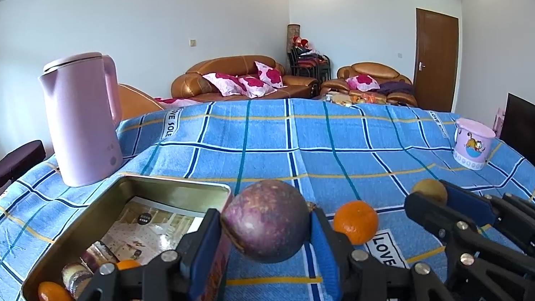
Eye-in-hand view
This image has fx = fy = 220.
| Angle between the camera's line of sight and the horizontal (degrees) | 27 |
